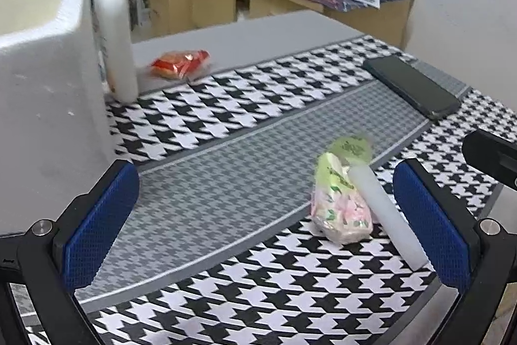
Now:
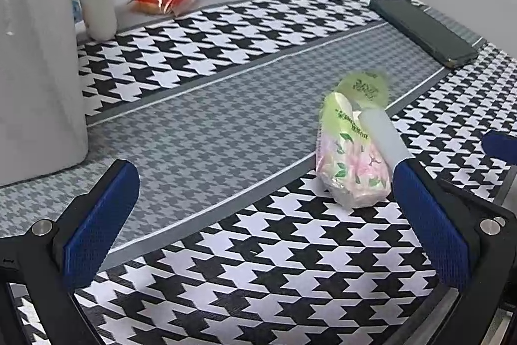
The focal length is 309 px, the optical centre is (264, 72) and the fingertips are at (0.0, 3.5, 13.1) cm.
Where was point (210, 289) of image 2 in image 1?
[230, 306]
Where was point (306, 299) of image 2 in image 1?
[305, 313]
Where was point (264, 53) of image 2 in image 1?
[268, 117]
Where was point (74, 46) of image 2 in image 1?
[104, 110]
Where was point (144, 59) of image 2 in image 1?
[166, 122]
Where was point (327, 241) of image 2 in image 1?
[321, 269]
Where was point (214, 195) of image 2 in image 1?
[232, 235]
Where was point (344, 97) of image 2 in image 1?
[335, 156]
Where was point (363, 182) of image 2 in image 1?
[349, 223]
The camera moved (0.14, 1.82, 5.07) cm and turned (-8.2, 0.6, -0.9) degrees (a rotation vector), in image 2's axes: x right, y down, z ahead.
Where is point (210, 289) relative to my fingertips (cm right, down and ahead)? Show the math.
Match in image 1: (230, 306)
Lens distortion: too large to triangulate
Estimated depth ≈ 12.6 cm
Right of the camera ≈ -2.7 cm
Down from the camera ≈ 10.9 cm
From the fingertips = (right, down, depth) − fingertips = (-2.7, 10.9, 12.6) − (0.0, 3.5, 13.1) = (-2.7, 7.4, -0.5) cm
Would closing now pinch that exact spot? no
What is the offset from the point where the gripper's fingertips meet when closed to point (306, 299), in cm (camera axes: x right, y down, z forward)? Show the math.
Match in image 1: (305, 313)
Lens distortion: too large to triangulate
Estimated depth ≈ 12.5 cm
Right of the camera ≈ 2.1 cm
Down from the camera ≈ 11.6 cm
From the fingertips = (right, down, depth) − fingertips = (2.1, 11.6, 12.5) − (0.0, 3.5, 13.1) = (2.1, 8.1, -0.6) cm
Would closing now pinch that exact spot? no
